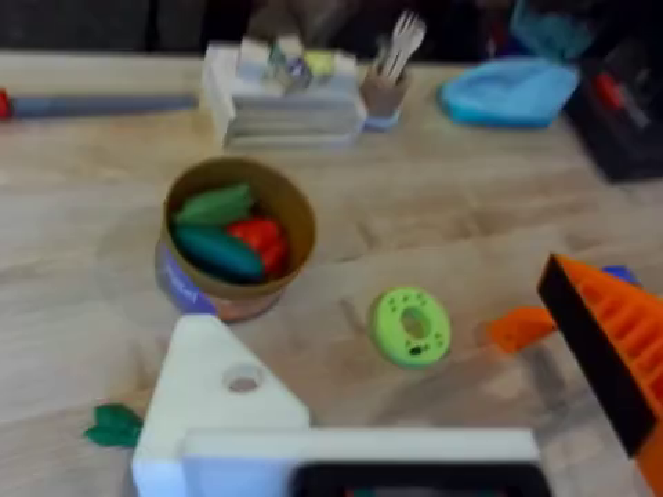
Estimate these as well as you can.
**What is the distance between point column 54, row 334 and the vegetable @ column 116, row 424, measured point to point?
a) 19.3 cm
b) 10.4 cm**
b

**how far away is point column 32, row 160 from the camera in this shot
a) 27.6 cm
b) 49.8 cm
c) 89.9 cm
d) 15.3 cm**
b

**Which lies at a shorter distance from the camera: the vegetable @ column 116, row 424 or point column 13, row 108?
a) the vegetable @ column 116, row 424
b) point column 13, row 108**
a

